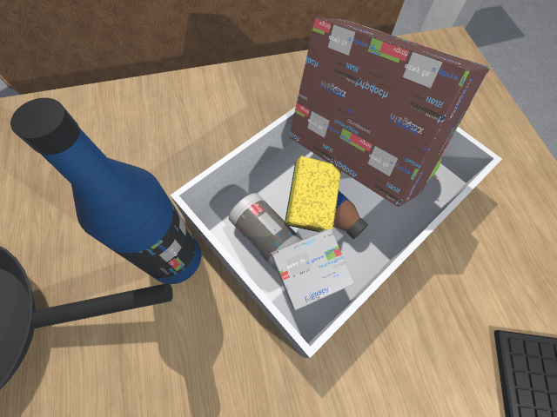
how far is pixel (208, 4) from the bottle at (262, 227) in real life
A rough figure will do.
24 inches
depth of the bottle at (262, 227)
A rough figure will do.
17 inches
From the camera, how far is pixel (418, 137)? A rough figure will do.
14 inches
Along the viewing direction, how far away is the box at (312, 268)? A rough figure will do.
15 inches
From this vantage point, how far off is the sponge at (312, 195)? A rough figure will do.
17 inches
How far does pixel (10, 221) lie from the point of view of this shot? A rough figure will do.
19 inches
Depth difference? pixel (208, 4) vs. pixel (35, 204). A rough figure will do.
10 inches
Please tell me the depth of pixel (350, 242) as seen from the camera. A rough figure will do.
19 inches
